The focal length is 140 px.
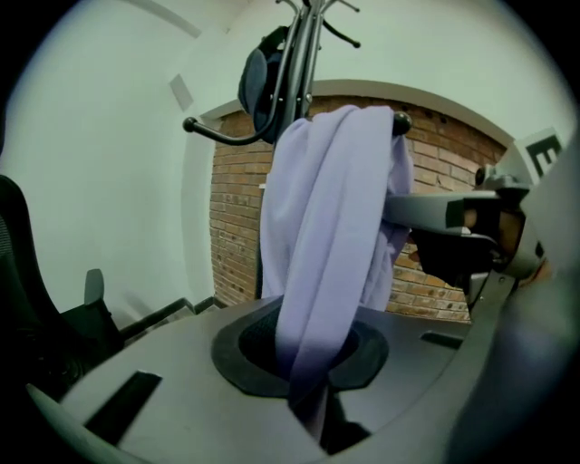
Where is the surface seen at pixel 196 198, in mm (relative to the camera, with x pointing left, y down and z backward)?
(600, -198, -744)

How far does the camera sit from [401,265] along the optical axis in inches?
18.55

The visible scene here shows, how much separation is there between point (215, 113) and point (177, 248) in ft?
2.839

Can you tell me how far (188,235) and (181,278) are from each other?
1.103ft

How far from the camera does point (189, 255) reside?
77.6 cm

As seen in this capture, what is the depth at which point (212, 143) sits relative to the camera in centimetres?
73.2

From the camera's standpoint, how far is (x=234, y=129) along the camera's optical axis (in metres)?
0.671

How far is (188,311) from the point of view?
33.99 inches

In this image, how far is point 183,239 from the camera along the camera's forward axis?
72.2 centimetres

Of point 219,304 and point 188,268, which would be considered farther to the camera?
point 219,304

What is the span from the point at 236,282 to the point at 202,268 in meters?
0.282

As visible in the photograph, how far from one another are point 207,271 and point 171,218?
45.9cm

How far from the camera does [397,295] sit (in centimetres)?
49.1

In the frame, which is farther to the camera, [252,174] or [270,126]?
[252,174]

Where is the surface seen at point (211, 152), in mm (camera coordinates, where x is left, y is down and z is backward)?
(525, -509, -748)

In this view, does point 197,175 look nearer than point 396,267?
No

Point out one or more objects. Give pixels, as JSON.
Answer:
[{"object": "lilac garment", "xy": [331, 236]}]

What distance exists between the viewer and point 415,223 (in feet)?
0.269
